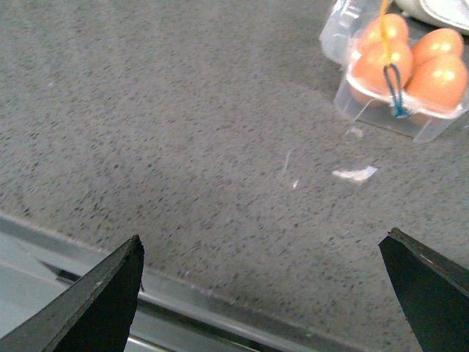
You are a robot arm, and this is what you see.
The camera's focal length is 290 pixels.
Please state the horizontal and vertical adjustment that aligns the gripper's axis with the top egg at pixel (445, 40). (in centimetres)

16.8 centimetres right, 4.9 centimetres up

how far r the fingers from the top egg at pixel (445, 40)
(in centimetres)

25.9 centimetres

